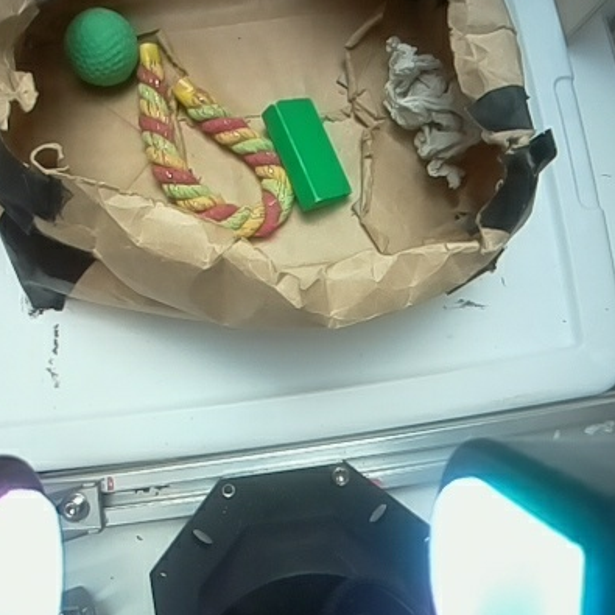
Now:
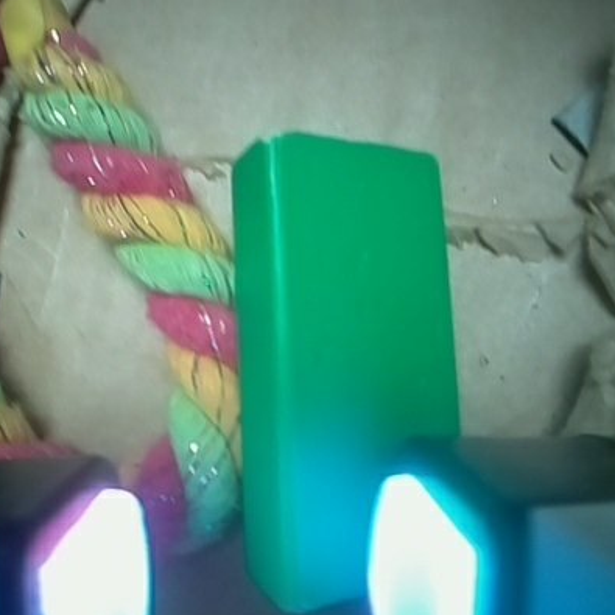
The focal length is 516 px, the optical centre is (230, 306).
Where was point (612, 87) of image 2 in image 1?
[348, 69]
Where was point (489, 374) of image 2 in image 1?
[341, 152]
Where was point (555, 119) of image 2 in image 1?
[337, 81]
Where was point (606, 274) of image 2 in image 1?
[361, 117]
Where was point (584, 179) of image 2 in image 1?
[349, 95]
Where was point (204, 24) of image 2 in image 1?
[227, 76]
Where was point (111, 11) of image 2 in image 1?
[193, 78]
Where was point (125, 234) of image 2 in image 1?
[237, 139]
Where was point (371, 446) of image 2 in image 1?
[318, 168]
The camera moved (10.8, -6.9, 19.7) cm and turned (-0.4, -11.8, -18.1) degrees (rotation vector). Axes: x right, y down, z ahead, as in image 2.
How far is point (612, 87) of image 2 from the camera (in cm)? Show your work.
In image 1: (348, 69)
Lens distortion: too large to triangulate
Depth ≈ 7.5 cm
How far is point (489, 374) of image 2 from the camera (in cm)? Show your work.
In image 1: (341, 152)
Lens distortion: small
Corrected for the turn = (341, 152) rotated by (0.4, 11.8, 18.1) degrees = (506, 199)
Shift in y = 199 − 374 = -175 px
Pixels from centre = 199 − 306 = -107 px
Depth = (focal length × move down − pixels from centre × move ahead) / shift = (516 × (-6.9) − (-107) × 19.7) / (-175) = (-3560.4 − (-2107.9)) / (-175) = -1452.5 / (-175) = 8.3 cm
